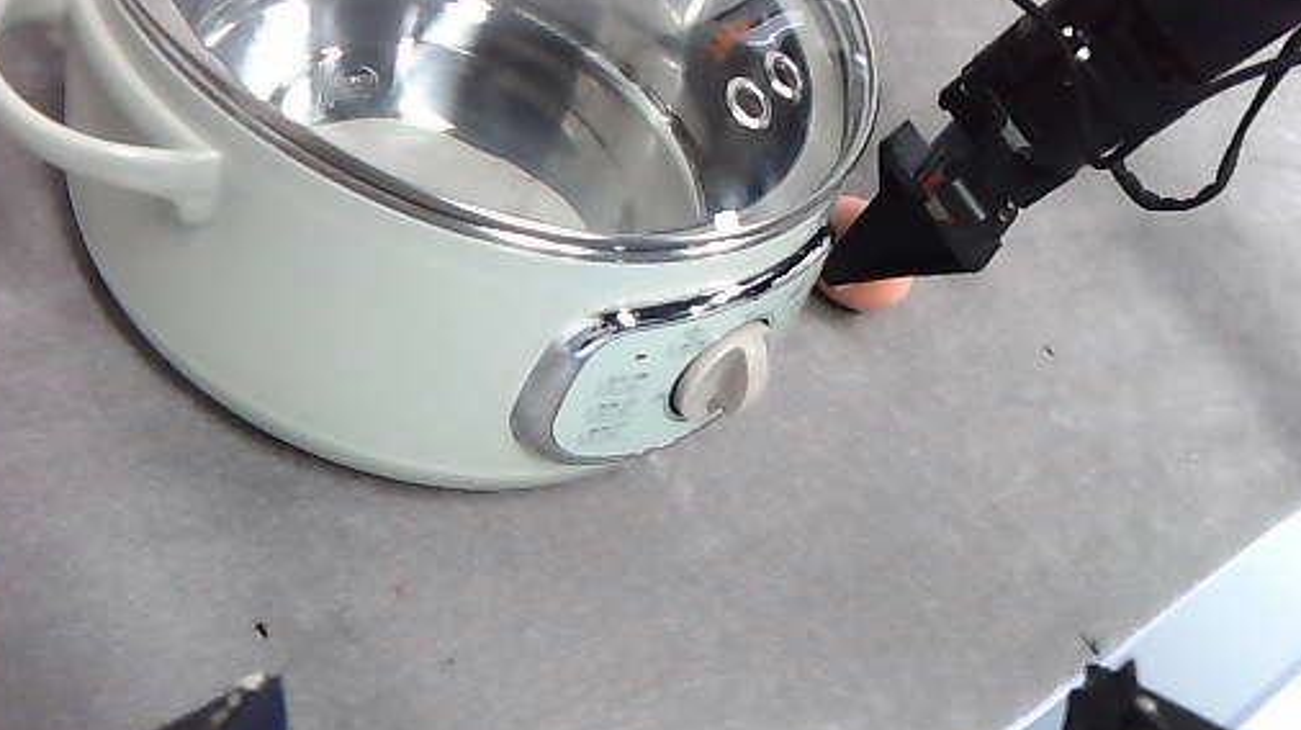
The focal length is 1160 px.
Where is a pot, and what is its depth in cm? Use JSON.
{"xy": [453, 152], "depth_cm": 47.9}
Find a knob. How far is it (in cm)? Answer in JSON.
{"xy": [728, 376], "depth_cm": 36.0}
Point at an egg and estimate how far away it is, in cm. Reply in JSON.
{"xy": [878, 294], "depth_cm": 52.6}
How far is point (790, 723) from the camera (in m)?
0.408
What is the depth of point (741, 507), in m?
0.450
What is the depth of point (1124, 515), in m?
0.533
